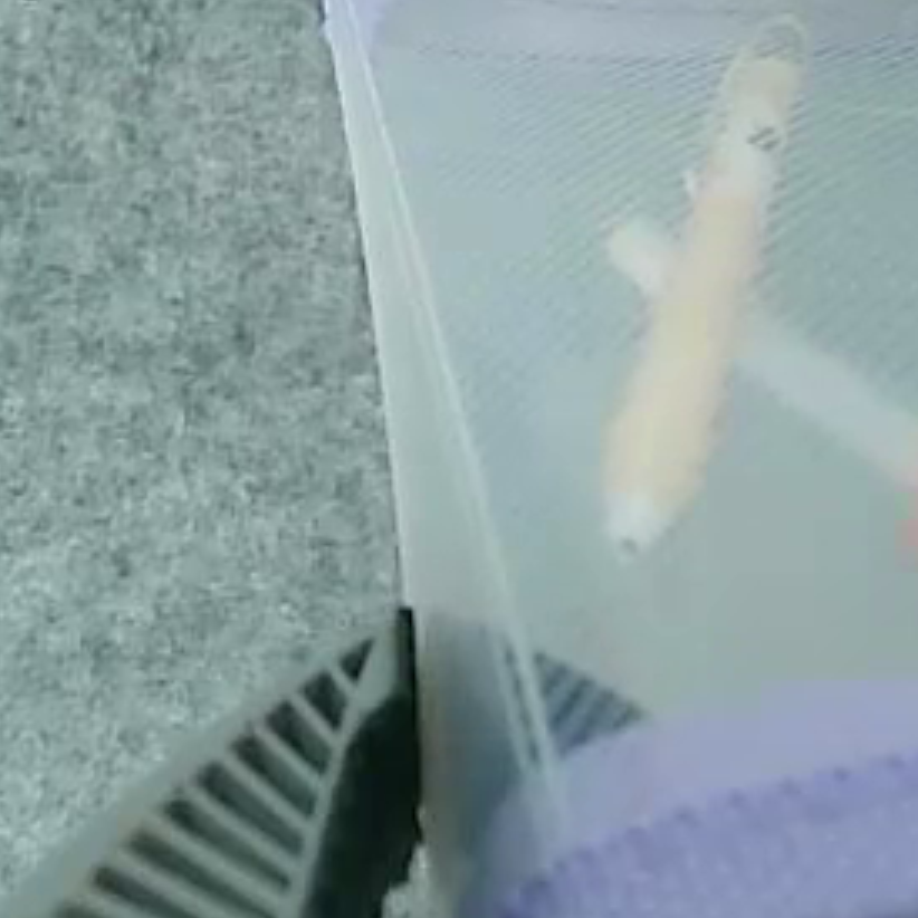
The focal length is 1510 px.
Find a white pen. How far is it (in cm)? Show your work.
Location: (661, 437)
Endpoints: (665, 275), (745, 299)
Span in pixels = sqrt((745 - 665)**2 + (299 - 275)**2) = 84 px
True span ~ 1.1 cm
Distance = focal length * true span / span in pixels = 1510 * 1.1 / 84 = 19.8 cm
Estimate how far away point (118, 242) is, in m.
0.261
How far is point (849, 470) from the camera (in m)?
0.196
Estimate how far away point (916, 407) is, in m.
0.198
